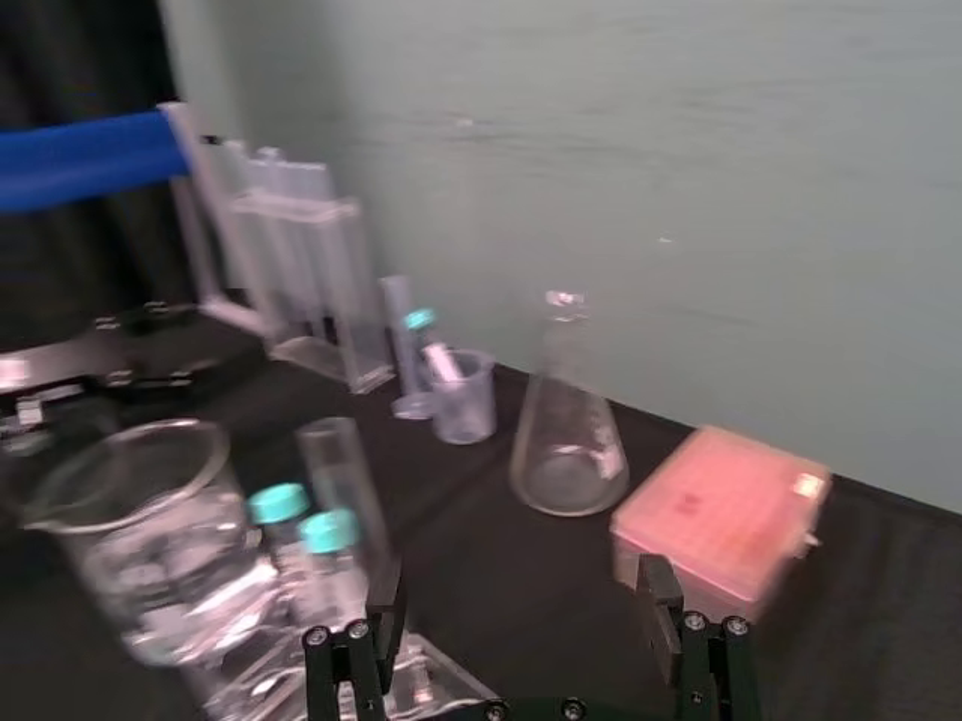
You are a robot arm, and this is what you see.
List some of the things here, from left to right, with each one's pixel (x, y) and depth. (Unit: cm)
1. blue roll: [41, 168], 58.3 cm
2. glass beaker: [152, 518], 30.3 cm
3. vial with teal cap: [278, 509], 28.2 cm
4. clear test tube rack: [302, 257], 63.4 cm
5. vial with teal cap: [337, 586], 27.6 cm
6. clear test tube: [415, 401], 57.4 cm
7. vial with teal cap: [439, 362], 48.9 cm
8. clear plastic tray: [450, 687], 32.5 cm
9. small plastic cup: [463, 409], 49.6 cm
10. glass erlenmeyer flask: [568, 460], 41.1 cm
11. clear plastic tray: [729, 511], 34.6 cm

